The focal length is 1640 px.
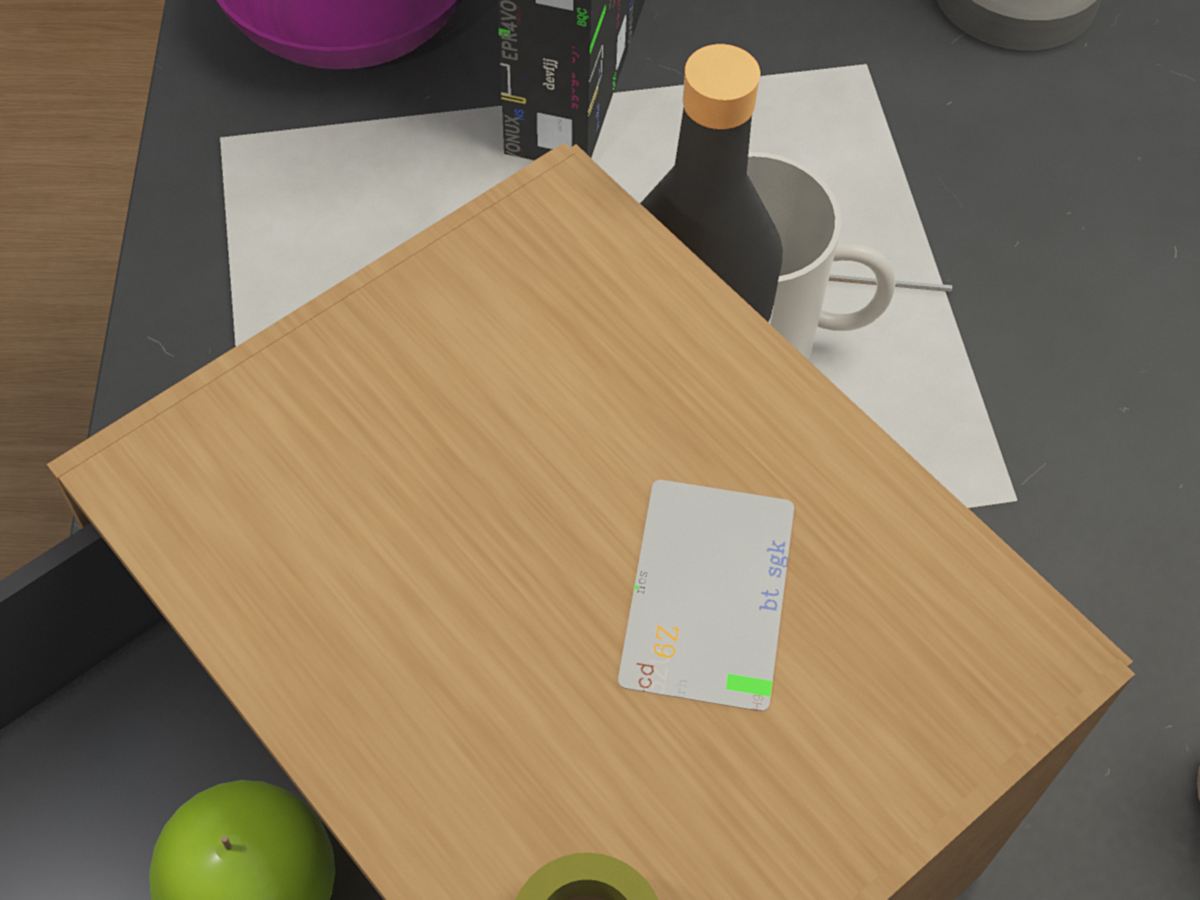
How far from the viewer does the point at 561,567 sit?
605 millimetres

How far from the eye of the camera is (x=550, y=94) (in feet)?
3.181

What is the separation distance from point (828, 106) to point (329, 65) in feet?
1.038

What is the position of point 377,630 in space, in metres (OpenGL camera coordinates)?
(-0.080, -0.065, -0.591)

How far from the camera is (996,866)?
80.5 centimetres

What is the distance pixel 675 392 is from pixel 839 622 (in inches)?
4.48

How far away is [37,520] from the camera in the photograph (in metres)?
1.572

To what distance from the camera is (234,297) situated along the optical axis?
96.6 cm

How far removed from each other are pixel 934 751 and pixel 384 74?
0.653 m

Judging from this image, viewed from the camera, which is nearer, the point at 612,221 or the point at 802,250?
the point at 612,221

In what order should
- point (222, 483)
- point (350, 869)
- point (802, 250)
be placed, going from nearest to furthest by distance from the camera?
point (222, 483) → point (350, 869) → point (802, 250)

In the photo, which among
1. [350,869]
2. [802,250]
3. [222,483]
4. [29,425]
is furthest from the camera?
[29,425]

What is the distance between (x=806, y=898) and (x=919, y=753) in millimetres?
66

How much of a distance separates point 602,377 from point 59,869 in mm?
294

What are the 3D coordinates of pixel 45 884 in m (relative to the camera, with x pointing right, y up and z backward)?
(-0.222, -0.174, -0.657)

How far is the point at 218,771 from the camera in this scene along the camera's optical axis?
0.683 m

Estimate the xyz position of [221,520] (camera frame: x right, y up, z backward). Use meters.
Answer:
(-0.141, -0.026, -0.612)

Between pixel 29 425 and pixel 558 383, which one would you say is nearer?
pixel 558 383

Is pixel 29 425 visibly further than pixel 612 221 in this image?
Yes

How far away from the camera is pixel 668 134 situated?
103.9 cm

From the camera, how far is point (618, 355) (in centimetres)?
65.4

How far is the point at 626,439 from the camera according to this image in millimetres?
634

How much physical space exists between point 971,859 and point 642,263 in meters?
0.282
